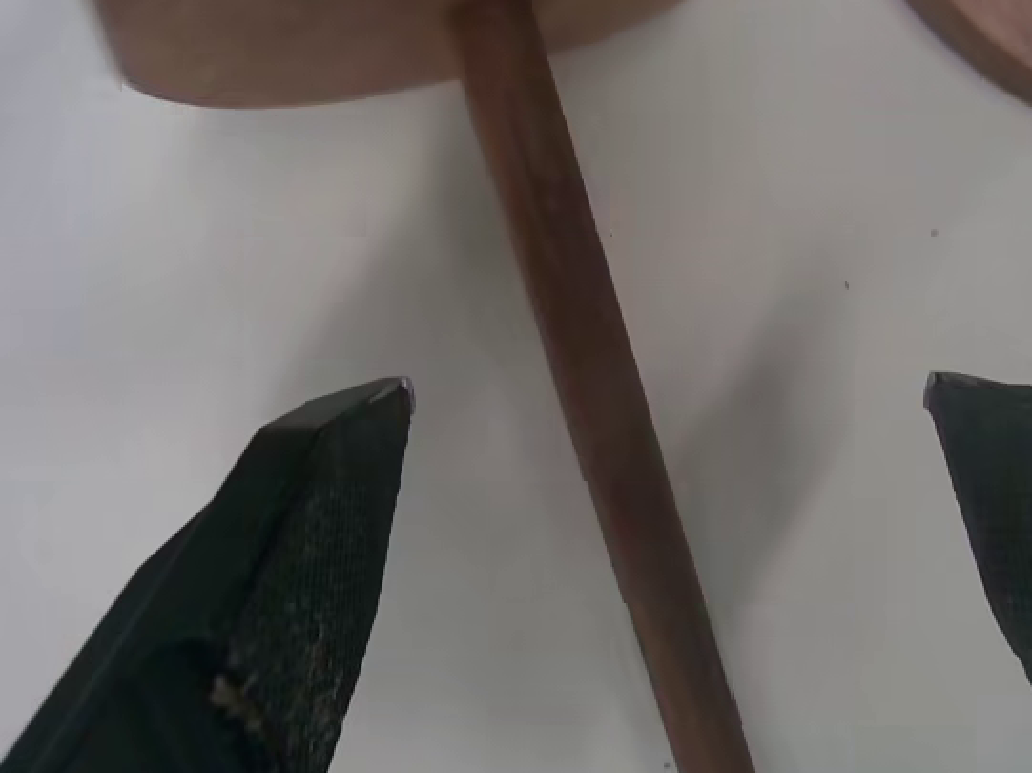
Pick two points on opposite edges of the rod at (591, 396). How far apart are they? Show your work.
True size ≈ 1.2 cm
Endpoints: (562, 405), (639, 382)
Size in the image = √((639 - 562)² + (405 - 382)²) = 80 px
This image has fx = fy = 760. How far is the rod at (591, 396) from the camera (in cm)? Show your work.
Distance from the camera = focal length × true size / size in the image = 760 × 1.2 / 80 = 11.4 cm
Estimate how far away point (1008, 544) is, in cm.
8.3
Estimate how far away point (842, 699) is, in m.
0.140
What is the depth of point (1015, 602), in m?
0.082
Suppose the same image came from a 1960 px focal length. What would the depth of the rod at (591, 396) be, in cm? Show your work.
Distance from the camera = focal length × true size / size in the image = 1960 × 1.2 / 80 = 29.4 cm
